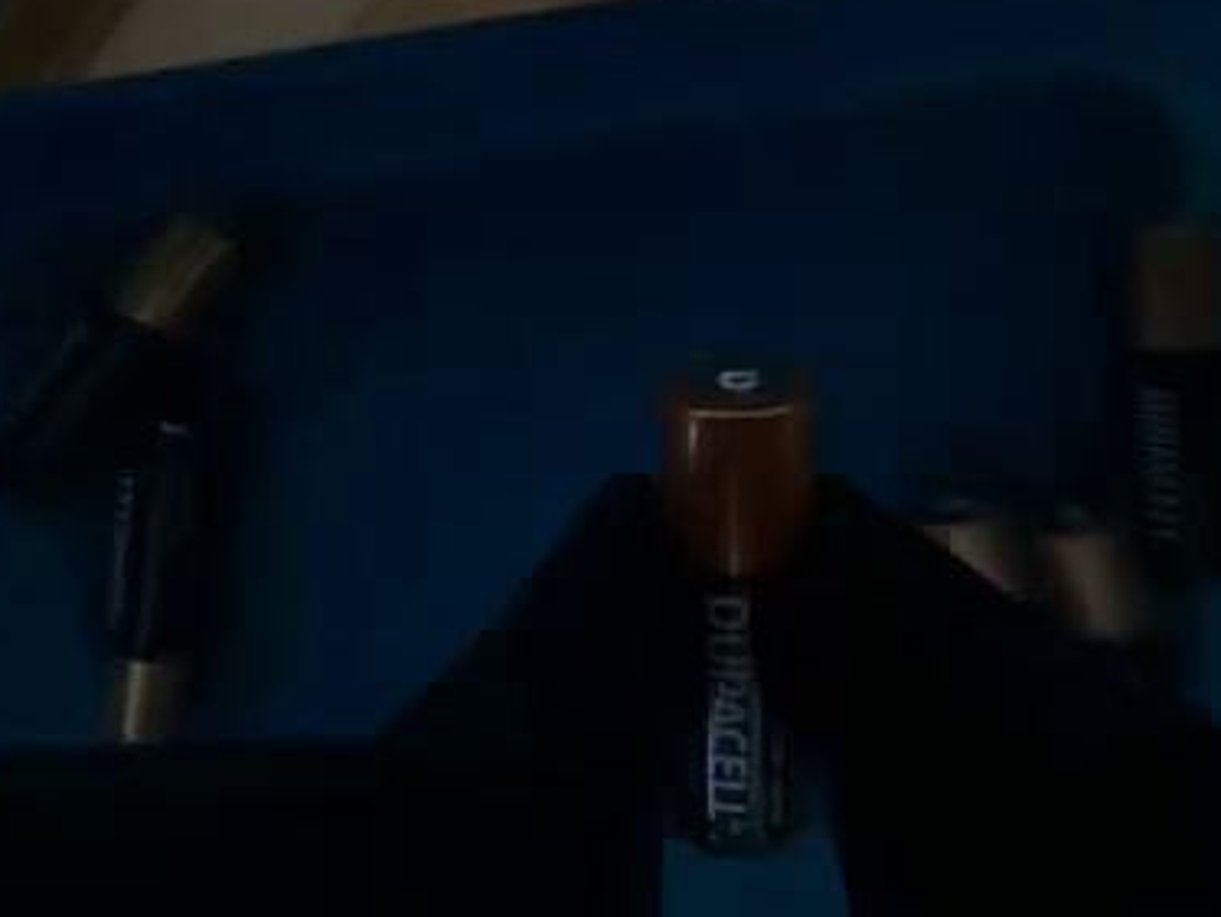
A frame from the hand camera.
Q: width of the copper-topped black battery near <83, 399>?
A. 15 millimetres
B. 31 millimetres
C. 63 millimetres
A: A
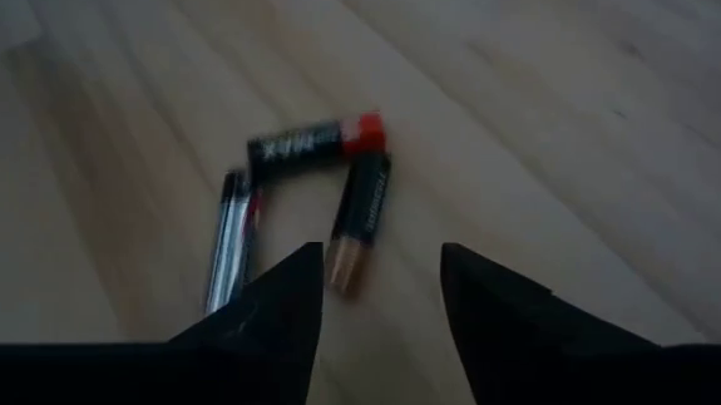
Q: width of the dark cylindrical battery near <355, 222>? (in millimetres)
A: 13 millimetres
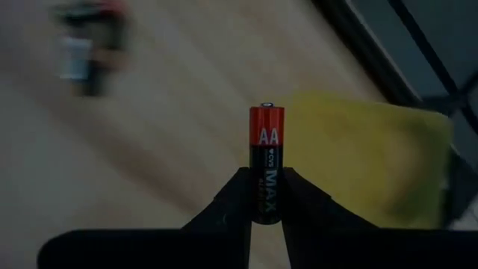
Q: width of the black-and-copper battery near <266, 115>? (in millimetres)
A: 13 millimetres
